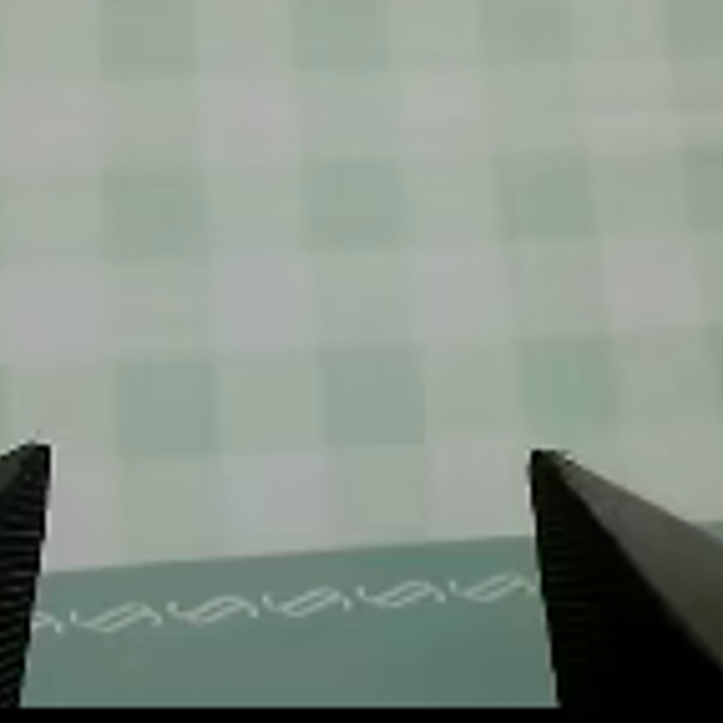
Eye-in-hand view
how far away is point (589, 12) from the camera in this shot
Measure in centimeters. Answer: 49.7 cm
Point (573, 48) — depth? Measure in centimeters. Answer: 49.3 cm
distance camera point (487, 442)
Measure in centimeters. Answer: 46.6 cm
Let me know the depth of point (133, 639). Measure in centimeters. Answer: 43.6 cm
